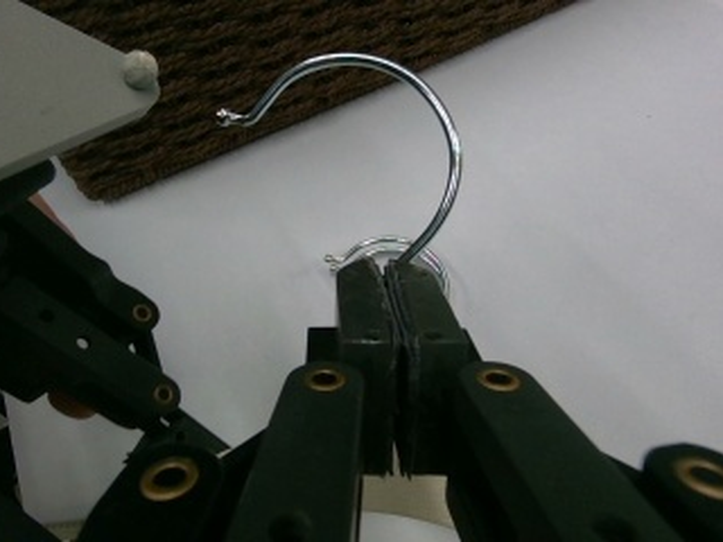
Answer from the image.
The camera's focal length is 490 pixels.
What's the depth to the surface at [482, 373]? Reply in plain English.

Roughly 74 mm from the viewpoint.

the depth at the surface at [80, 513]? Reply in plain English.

174 mm, roughly.

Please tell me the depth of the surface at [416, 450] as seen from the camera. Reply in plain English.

The depth is 80 mm.

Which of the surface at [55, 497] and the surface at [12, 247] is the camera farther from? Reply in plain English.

The farther one is the surface at [55, 497].

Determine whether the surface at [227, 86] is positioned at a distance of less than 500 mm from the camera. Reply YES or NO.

YES.

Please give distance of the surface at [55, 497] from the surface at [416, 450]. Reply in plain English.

roughly 166 mm

